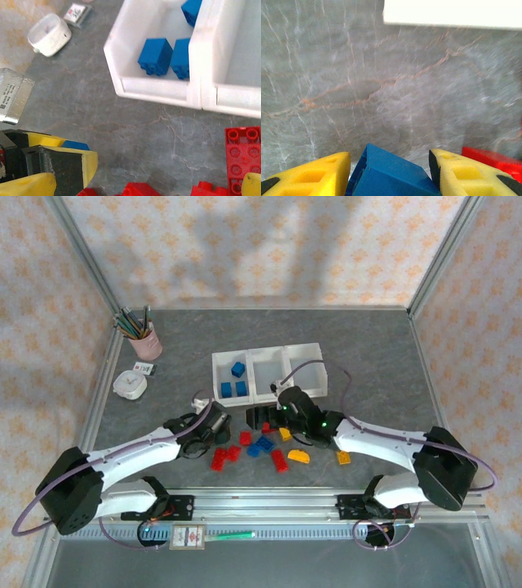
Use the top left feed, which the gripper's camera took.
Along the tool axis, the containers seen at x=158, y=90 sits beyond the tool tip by 13.6 cm.
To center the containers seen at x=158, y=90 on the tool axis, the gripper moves 1.1 cm to the right and 0.1 cm up.
